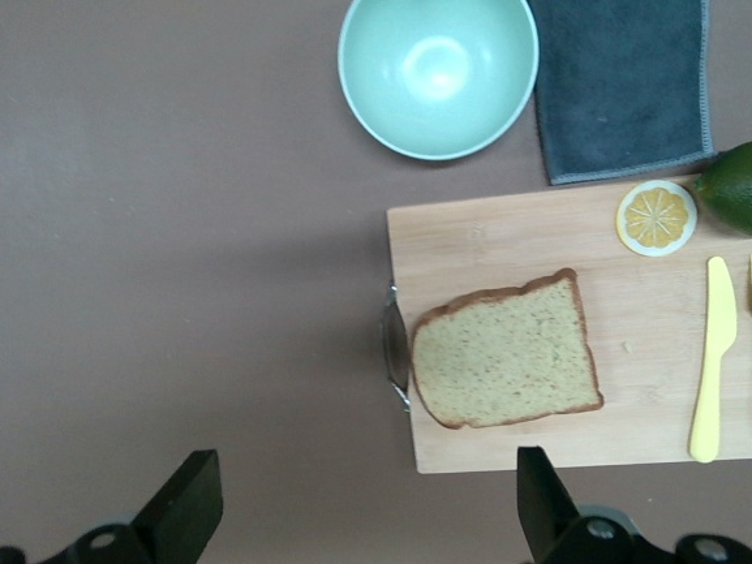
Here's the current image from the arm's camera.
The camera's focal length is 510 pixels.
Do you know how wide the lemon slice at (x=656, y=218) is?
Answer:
5.9 centimeters
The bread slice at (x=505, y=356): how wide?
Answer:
13.9 centimeters
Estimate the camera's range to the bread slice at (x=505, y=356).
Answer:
40.1 centimeters
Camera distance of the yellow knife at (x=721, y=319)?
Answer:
39.4 centimeters
